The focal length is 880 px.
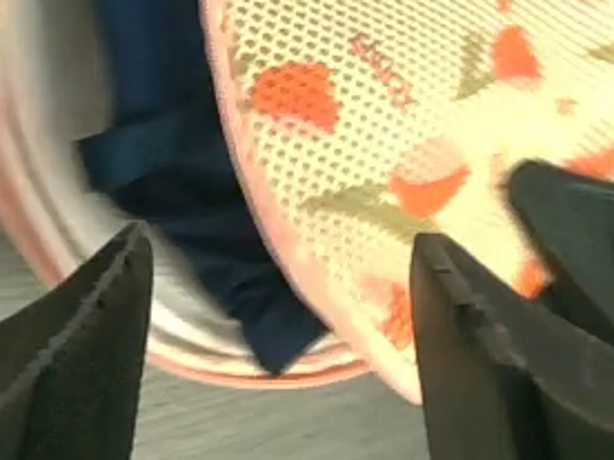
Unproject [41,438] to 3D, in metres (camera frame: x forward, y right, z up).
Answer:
(0.086, -0.026, -0.020)

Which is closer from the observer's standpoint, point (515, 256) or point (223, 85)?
point (223, 85)

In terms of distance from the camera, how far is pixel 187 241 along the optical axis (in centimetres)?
20.5

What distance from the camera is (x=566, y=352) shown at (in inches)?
3.71

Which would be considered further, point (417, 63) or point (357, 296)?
point (417, 63)

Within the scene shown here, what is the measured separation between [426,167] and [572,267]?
0.071 meters

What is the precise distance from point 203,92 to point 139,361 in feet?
0.276

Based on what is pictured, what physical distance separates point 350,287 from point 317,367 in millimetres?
49

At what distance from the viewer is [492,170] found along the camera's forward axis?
236 millimetres

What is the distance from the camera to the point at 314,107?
190 millimetres

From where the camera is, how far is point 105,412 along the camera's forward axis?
0.114m

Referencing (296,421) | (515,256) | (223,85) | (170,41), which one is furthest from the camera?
(296,421)

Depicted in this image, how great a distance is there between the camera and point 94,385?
108mm

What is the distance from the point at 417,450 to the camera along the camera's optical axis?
0.363 metres

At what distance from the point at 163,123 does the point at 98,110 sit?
0.026 metres

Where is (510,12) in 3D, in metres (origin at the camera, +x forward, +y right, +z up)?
(0.240, 0.057, 0.061)

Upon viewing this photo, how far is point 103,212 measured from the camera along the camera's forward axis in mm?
213

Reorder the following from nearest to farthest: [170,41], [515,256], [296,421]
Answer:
[170,41] → [515,256] → [296,421]

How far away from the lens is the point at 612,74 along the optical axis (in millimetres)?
266

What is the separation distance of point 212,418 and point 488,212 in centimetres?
11.2

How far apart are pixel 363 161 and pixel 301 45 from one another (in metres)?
0.030

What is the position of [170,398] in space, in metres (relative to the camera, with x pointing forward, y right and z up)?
(0.270, -0.041, -0.051)
